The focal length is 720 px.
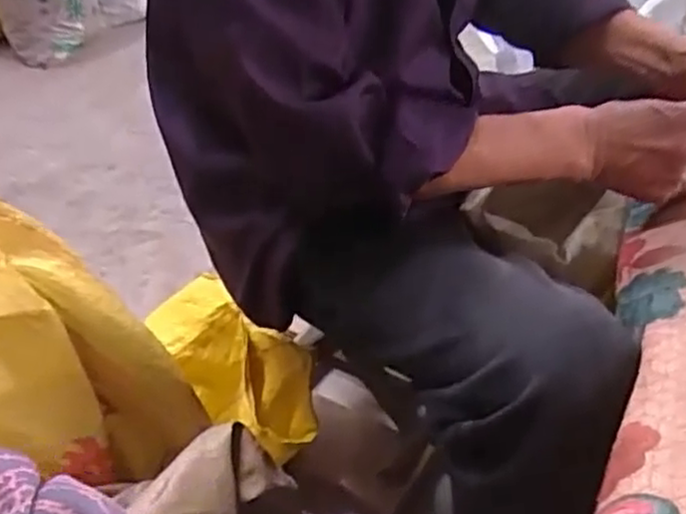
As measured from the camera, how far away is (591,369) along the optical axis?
468 mm

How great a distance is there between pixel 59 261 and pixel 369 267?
307 mm

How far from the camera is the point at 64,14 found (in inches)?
81.89

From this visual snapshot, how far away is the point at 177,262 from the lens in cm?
144.4

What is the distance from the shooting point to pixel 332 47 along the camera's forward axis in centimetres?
54.1

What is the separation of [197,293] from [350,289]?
41.8 centimetres

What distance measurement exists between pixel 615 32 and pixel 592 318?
48.0 centimetres

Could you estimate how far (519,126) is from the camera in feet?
2.047

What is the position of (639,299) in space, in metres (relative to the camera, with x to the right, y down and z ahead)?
(0.228, 0.033, 0.550)

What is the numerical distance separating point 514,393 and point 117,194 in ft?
4.602

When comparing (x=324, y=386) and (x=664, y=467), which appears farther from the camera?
(x=324, y=386)

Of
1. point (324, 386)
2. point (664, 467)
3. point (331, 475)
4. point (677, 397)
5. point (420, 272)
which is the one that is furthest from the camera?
point (324, 386)

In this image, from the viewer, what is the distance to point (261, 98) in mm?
560

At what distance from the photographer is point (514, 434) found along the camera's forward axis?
470mm

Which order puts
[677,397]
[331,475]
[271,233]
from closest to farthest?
[677,397] < [271,233] < [331,475]

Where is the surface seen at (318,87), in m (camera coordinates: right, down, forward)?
(-0.020, -0.139, 0.585)

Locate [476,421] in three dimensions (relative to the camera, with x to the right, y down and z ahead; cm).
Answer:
(9.1, 11.3, 49.1)

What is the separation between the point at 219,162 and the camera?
72.1cm

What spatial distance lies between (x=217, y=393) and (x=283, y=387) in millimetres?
93

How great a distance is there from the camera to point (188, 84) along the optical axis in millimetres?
627

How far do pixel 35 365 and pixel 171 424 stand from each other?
147 mm

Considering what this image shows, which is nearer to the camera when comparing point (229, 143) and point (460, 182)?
point (460, 182)
